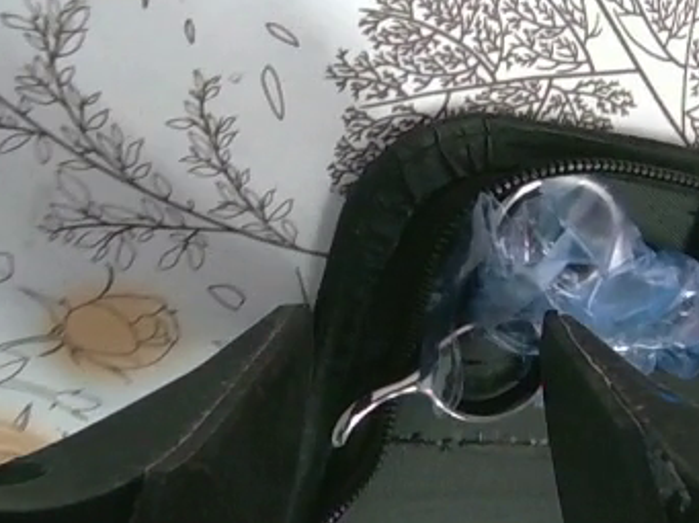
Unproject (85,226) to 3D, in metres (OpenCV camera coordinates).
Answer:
(-0.044, -0.006, 0.139)

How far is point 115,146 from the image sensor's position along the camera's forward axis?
0.134m

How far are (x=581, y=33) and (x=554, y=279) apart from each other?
0.147 feet

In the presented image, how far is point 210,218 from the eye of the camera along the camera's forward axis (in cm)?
14.3

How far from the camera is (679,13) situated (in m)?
0.141

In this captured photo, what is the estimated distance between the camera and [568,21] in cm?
13.8

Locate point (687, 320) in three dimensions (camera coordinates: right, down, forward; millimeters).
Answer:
(67, 12, 154)

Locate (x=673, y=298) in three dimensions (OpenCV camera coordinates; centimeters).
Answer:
(6.5, 0.7, 15.5)

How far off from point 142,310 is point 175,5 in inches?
2.14

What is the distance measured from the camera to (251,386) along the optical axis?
10.6cm

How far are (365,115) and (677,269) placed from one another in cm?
6.9

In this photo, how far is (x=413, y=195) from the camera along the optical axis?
0.468ft

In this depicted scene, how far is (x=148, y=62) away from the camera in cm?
12.9

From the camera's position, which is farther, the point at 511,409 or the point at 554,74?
the point at 511,409

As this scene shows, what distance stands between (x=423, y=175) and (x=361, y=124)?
14mm

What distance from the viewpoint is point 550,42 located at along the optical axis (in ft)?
0.456

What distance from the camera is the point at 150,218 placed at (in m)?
0.141

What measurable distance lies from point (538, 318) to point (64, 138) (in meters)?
0.089

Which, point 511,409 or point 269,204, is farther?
point 511,409

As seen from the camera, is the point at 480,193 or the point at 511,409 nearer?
the point at 480,193

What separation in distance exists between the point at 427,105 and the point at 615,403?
0.066m
